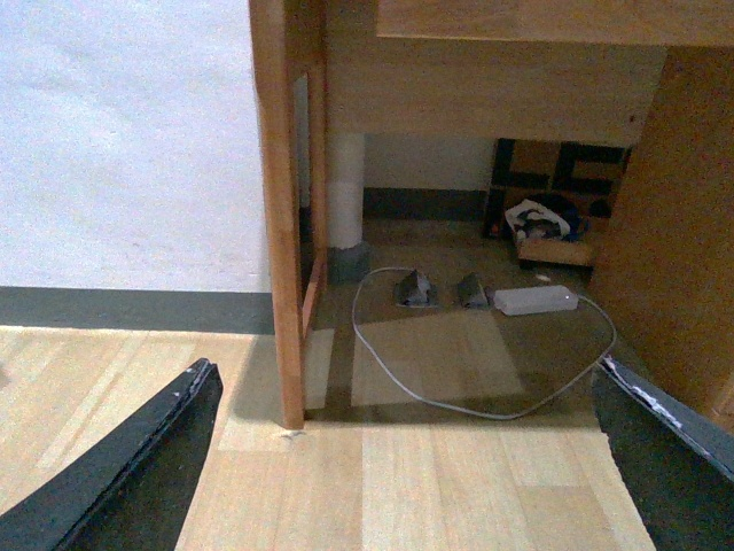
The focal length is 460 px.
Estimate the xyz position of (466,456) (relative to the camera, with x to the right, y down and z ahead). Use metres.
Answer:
(0.157, 0.275, 0.720)

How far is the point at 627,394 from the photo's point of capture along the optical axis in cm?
8.7

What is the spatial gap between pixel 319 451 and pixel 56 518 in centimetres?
70.0

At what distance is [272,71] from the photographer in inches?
18.69

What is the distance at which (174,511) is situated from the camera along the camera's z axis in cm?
8.3

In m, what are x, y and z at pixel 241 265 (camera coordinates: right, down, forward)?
(-0.263, -0.034, 0.961)

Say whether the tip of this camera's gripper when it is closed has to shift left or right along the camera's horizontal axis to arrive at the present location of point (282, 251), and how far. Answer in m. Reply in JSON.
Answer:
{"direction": "left", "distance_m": 0.117}

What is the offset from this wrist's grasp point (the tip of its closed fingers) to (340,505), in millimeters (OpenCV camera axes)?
(-46, 293, 539)

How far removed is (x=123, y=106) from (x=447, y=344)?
0.75 meters

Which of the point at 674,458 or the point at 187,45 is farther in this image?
the point at 187,45

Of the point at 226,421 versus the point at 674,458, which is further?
the point at 226,421

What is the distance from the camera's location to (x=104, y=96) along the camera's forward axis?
0.79 m

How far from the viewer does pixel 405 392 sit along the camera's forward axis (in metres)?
0.84

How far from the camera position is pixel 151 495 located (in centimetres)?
7.5

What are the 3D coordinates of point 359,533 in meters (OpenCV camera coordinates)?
(-0.009, 0.335, 0.607)

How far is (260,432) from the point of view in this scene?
0.75 m

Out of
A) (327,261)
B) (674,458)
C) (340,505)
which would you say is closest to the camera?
(674,458)

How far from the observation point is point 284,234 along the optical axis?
22.76 inches

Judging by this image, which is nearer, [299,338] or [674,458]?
[674,458]

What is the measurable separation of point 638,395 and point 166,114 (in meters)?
0.88

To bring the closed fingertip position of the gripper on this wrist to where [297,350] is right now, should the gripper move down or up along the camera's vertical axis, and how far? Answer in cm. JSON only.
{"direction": "down", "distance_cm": 7.9}

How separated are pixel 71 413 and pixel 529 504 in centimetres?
75.9

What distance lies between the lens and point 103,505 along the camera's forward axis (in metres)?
0.06

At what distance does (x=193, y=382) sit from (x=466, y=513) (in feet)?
2.13

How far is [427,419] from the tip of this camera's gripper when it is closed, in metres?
0.72

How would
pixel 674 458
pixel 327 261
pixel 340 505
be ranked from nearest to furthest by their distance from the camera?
1. pixel 674 458
2. pixel 340 505
3. pixel 327 261

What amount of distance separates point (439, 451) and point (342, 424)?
0.544 ft
